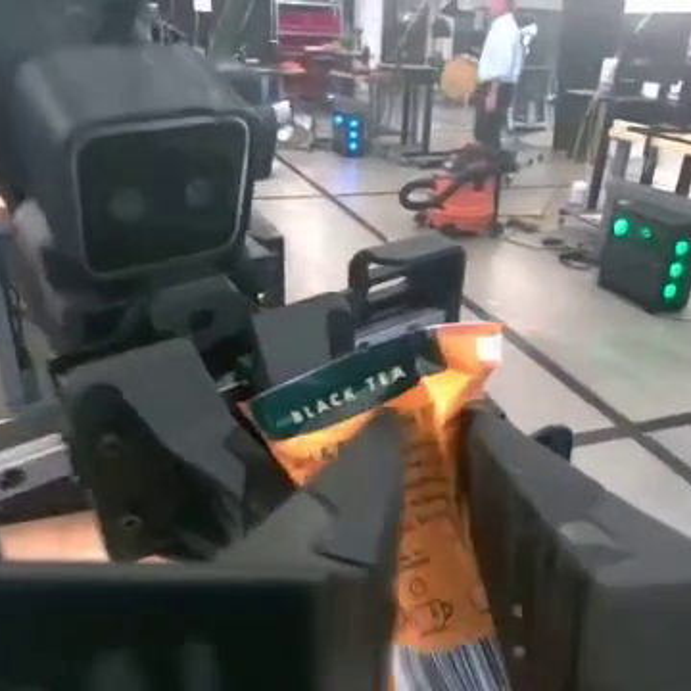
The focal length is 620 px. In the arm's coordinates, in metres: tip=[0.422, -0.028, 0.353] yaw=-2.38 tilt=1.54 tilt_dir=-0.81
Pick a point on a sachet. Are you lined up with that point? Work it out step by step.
Sachet: at (417, 482)
Going straight down, the gripper lands at: (428, 450)
Error right in the picture ≈ -0.001 m
Error up in the picture ≈ -0.006 m
Picture right, in the arm's axes = (cos(yaw), sin(yaw)) = (cos(-2.38), sin(-2.38)) = (-0.724, -0.690)
Picture up, in the arm's axes = (-sin(yaw), cos(yaw)) = (0.690, -0.724)
Move = error right × picture right + error up × picture up = -0.001 × (-0.724, -0.690) + (-0.006) × (0.690, -0.724) = (-0.003, 0.005) m
Target = tip + move = (0.422, -0.028) + (-0.003, 0.005) = (0.419, -0.023) m
Length of the move = √((-0.003)² + 0.005²) = 0.006 m
Lined up (within 0.02 m)? 0.006 < 0.02, so yes
